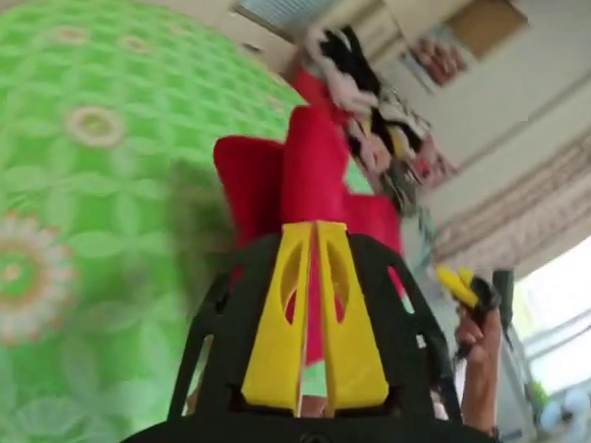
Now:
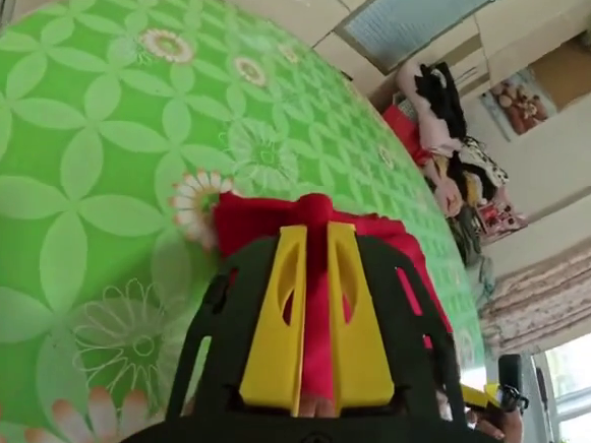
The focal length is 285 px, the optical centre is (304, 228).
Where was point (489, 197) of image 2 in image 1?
[417, 149]
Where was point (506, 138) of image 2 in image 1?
[428, 92]
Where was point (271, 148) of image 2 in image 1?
[141, 93]
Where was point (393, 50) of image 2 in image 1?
[295, 20]
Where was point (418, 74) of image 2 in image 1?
[323, 39]
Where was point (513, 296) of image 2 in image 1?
[455, 240]
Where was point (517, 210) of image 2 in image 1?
[448, 159]
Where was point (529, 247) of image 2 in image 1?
[464, 191]
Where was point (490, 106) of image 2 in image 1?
[411, 64]
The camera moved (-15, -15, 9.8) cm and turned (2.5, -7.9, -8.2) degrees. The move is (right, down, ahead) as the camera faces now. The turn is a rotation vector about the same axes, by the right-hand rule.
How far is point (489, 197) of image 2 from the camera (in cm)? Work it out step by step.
Same point in image 1: (417, 149)
Lens distortion: too large to triangulate
Depth ≈ 183.0 cm
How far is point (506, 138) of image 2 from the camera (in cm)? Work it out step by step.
Same point in image 1: (428, 92)
Lens distortion: too large to triangulate
Depth ≈ 195.9 cm
